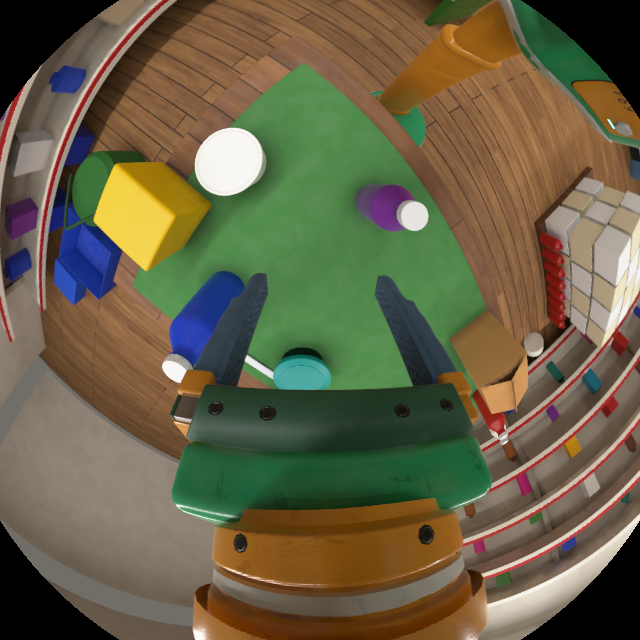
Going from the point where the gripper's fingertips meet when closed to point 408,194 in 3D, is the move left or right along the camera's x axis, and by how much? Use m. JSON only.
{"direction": "right", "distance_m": 0.126}

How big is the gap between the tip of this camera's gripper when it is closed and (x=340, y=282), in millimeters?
363

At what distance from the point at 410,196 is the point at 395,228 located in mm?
55

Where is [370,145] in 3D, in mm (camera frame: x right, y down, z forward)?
(100, -345, 350)

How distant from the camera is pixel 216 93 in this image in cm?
68.9

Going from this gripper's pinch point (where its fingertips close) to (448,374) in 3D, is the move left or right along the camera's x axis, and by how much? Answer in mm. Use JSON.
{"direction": "right", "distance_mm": 50}

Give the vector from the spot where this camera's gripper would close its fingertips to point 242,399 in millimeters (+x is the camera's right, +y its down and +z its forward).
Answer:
(-24, 49, -107)

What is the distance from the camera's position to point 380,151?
356 mm

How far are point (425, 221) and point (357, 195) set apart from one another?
0.662 feet

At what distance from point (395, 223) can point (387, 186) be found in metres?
0.060

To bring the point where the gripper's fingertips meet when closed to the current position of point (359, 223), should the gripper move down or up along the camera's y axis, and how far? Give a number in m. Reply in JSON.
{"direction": "up", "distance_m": 0.176}

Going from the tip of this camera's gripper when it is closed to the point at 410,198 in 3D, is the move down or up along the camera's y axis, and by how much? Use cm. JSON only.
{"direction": "up", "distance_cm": 14.5}

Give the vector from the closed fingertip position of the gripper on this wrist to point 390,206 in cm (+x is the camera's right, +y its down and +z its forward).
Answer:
(9.4, -12.7, 10.6)

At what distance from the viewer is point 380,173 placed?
0.383 meters

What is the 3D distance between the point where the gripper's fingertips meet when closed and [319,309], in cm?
39.4

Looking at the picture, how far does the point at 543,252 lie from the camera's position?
3.654 feet

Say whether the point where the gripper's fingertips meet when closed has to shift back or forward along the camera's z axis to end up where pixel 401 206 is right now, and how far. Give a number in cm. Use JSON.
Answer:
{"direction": "forward", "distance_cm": 7.4}

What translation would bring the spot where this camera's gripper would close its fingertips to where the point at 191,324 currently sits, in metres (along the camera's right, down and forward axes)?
(-0.208, 0.034, 0.160)

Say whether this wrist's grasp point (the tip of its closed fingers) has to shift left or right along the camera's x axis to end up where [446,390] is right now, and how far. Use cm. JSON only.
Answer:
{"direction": "right", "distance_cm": 3.9}

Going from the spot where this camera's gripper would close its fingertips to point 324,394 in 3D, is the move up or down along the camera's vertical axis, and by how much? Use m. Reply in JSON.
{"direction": "down", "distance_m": 0.048}
